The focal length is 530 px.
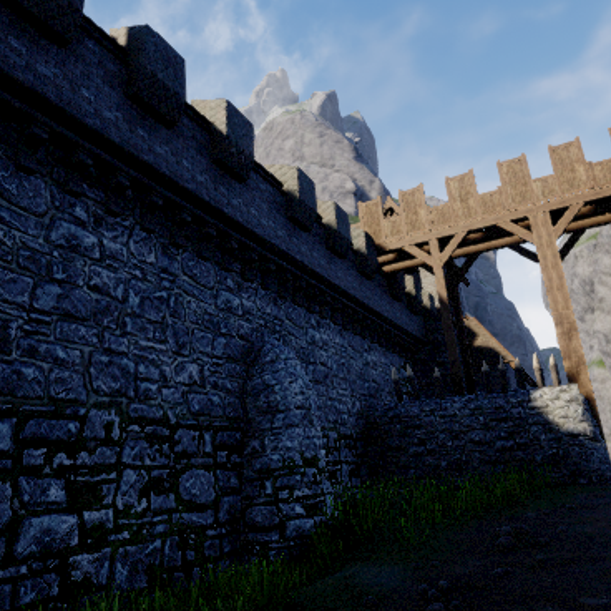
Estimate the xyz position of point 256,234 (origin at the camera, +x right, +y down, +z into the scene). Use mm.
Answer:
(-1428, -2036, 14904)

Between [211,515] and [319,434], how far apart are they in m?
3.53

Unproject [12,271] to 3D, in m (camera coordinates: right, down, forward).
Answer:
(-4.79, -0.57, 8.38)

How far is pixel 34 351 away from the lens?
8501 mm

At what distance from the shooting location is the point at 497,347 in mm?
30379

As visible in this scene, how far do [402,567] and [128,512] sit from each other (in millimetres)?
5011

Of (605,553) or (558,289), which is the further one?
(558,289)

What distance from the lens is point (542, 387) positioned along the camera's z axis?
62.0ft

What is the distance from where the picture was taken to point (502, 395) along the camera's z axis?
19.2 meters

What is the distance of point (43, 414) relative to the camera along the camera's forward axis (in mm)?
8480

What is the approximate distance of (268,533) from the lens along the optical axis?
1242 centimetres

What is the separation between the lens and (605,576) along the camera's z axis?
8.30 metres

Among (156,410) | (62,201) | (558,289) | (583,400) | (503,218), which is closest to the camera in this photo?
(62,201)

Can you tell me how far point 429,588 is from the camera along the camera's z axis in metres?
8.35

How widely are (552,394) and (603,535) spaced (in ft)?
28.0

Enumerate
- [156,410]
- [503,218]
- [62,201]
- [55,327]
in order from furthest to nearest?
[503,218] → [156,410] → [62,201] → [55,327]

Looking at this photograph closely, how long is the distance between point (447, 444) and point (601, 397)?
50680 millimetres

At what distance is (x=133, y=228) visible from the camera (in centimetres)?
1116

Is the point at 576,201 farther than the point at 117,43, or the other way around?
the point at 576,201

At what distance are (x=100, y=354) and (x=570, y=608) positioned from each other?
8.21m

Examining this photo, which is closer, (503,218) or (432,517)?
(432,517)

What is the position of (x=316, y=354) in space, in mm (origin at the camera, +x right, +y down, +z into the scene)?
(308, 1610, 18203)

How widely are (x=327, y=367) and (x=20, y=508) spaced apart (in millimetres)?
12105
